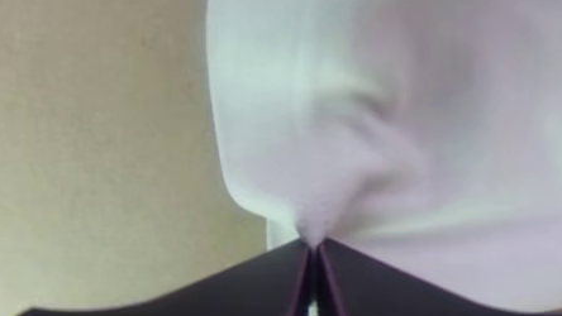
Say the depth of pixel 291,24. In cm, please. 11.2 cm, roughly.
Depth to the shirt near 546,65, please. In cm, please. The depth is 11.4 cm.
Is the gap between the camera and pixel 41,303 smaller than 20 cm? yes
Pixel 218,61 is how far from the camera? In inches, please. Roughly 4.5 in.
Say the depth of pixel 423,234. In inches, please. Roughly 5.2 in from the viewpoint.
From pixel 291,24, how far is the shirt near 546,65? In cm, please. 7.9 cm or so.
